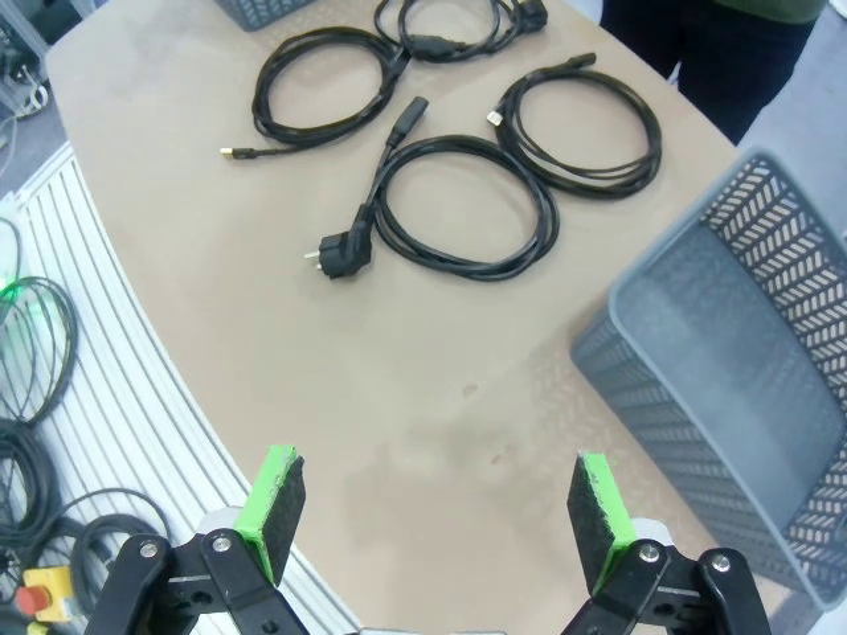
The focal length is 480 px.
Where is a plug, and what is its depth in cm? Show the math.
Position in the image: (342, 254)
Edges: (323, 270), (371, 228)
Size in the image = √((371 − 323)² + (270 − 228)²) = 64 px
Physical size ≈ 5.2 cm
Distance = focal length × physical size / size in the image = 480 × 5.2 / 64 = 39.0 cm
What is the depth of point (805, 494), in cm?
33.9
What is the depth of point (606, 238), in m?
0.41
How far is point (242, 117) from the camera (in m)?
0.45
